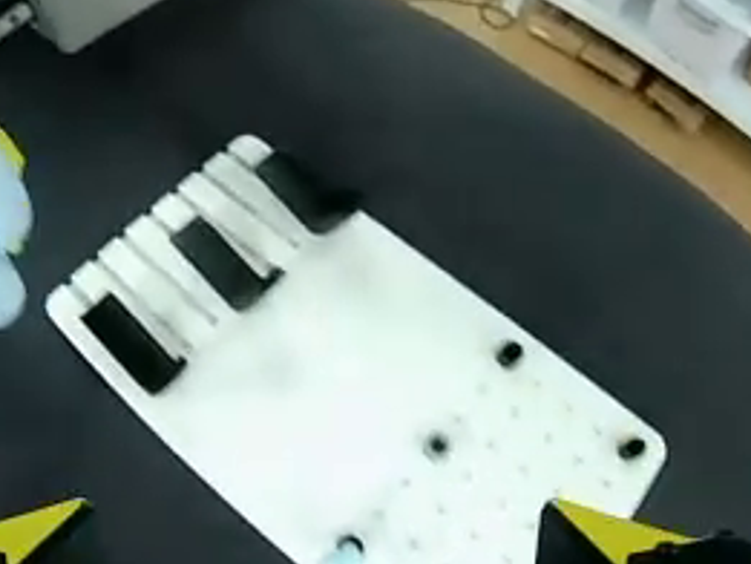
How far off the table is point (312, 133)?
0.0 in
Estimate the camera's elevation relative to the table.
11.0 in
